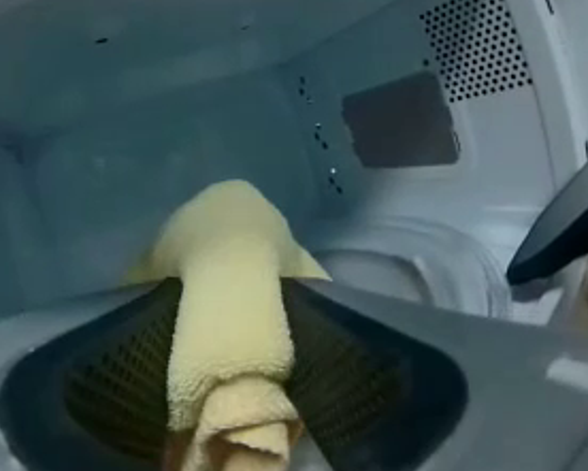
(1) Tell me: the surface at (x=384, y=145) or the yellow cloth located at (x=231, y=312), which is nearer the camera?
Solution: The yellow cloth located at (x=231, y=312)
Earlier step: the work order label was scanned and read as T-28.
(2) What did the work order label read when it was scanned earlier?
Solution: T-28
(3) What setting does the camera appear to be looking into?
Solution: It is looking into the inside of a microwave oven.
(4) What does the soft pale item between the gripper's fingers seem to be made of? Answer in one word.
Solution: Fabric
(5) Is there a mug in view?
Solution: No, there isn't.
